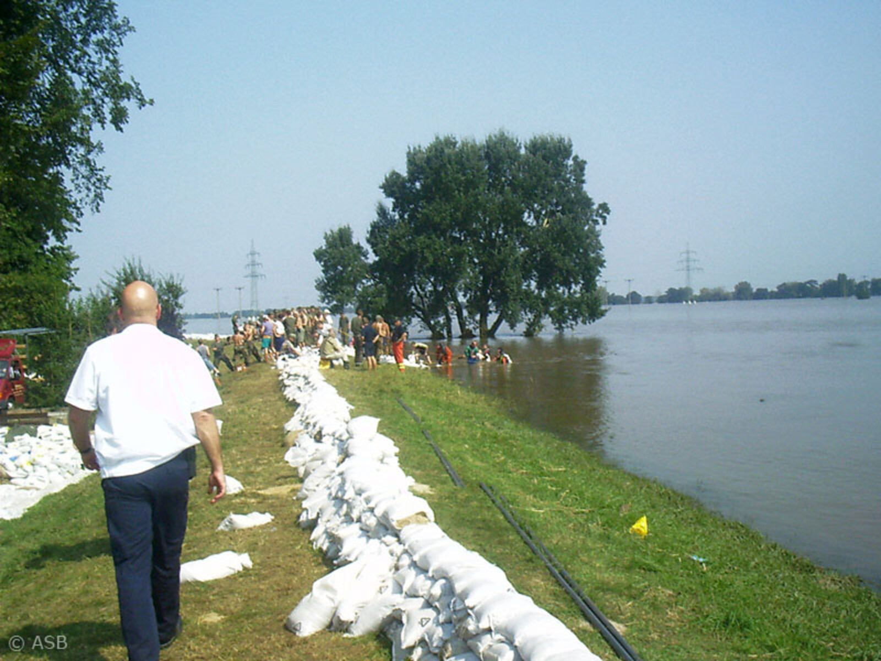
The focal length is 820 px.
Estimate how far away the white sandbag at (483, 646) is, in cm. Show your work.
Edge pixels: (491, 633), (474, 652)
True size ≈ 11.5 cm
Size in the image = √((491 − 474)² + (652 − 633)²) = 25 px
Depth = focal length × true size / size in the image = 820 × 11.5 / 25 = 377.2 cm
